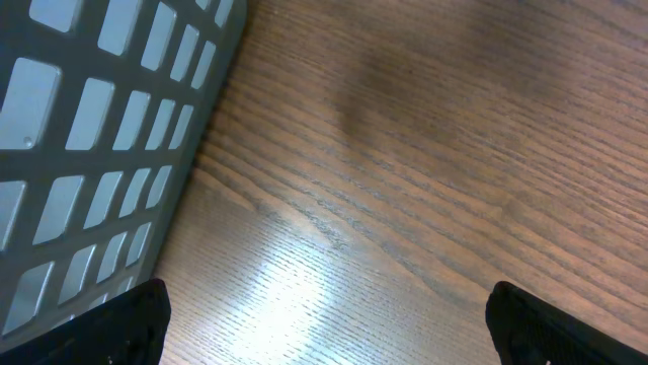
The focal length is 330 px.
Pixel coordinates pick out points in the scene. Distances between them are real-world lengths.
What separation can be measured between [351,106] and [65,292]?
18.3cm

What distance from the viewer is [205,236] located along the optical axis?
0.243 m

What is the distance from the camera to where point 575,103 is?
20.2cm

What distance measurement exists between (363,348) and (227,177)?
0.155 metres

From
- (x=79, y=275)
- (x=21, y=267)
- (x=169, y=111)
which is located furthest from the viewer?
(x=169, y=111)

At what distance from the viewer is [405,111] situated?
0.715 feet

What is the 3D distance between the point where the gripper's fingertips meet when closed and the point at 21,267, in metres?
0.106

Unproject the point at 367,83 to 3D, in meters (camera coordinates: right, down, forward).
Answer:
(0.027, -0.067, 0.220)

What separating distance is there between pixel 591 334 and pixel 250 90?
0.723 feet

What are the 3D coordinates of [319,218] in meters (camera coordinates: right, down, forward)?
(-0.005, 0.024, 0.230)

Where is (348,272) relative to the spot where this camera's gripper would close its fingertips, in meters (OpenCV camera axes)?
(0.016, 0.028, 0.133)

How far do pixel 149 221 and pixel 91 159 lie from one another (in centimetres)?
7.8

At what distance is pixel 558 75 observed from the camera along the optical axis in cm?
20.3

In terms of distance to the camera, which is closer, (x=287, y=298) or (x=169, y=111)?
(x=169, y=111)

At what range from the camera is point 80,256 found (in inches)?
5.58

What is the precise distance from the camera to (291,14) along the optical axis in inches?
8.88

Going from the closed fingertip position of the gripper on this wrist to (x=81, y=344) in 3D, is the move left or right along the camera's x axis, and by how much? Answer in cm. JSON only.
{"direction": "left", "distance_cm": 4.7}

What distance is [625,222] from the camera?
0.202 m

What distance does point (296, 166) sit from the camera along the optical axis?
0.230m

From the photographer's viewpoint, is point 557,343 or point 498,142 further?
point 498,142

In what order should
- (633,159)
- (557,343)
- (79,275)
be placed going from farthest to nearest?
(633,159)
(79,275)
(557,343)

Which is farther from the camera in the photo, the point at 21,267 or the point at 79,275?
the point at 79,275

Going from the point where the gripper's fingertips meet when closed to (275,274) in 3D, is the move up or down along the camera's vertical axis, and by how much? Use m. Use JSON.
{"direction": "down", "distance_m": 0.032}

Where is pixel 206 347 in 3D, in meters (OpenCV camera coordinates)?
(-0.092, 0.124, 0.247)

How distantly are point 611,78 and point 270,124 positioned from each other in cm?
21.7

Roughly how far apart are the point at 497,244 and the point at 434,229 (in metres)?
0.041

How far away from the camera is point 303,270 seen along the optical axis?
233 mm
